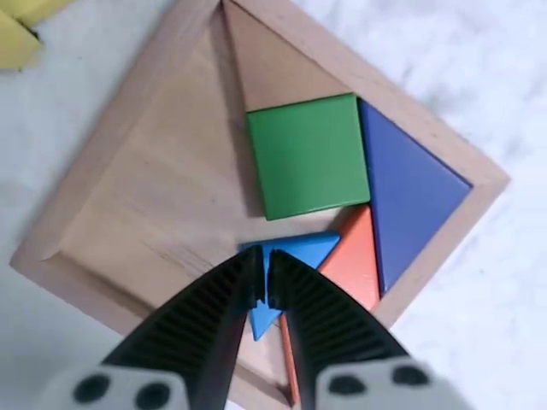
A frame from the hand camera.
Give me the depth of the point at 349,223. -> 12.9 centimeters
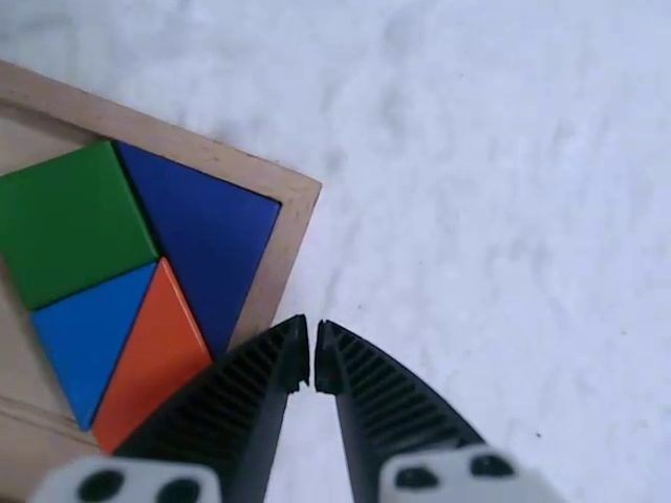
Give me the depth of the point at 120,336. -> 12.7 centimeters
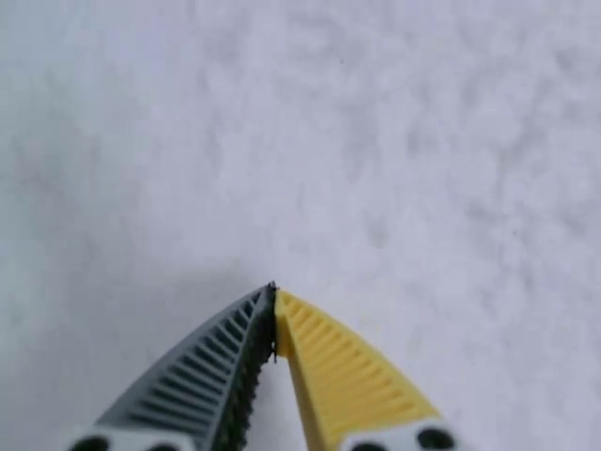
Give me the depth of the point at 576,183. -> 12.7 centimeters
